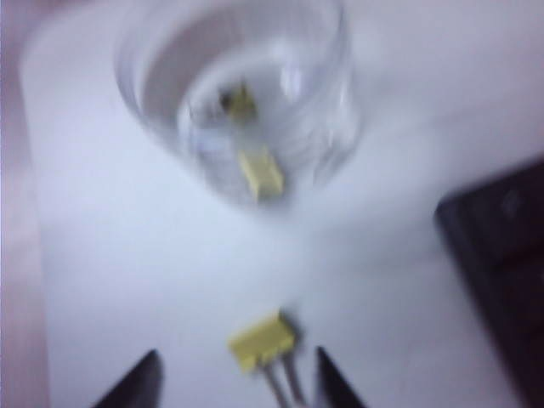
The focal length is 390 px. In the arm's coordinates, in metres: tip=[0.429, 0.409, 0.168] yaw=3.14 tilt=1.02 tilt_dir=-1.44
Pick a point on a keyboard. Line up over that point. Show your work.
Keyboard: at (491, 221)
Where the gripper would land: (292, 369)
Error right in the image ≈ 0.080 m
Error up in the image ≈ 0.051 m
Image right, in the arm's axes = (cos(yaw), sin(yaw)) = (cos(3.14), sin(3.14)) = (-1.000, 0.002)
Image up, in the arm's axes = (-sin(yaw), cos(yaw)) = (-0.002, -1.000)
Move = error right · image right + error up · image up = 0.080 · (-1.000, 0.002) + 0.051 · (-0.002, -1.000) = (-0.080, -0.051) m
Goal = tip + move = (0.429, 0.409) + (-0.080, -0.051) = (0.349, 0.358) m
Length of the move = √((-0.080)² + (-0.051)²) = 0.095 m
Lined up to begin with (within 0.02 m)? 0.095 ≥ 0.02, so no
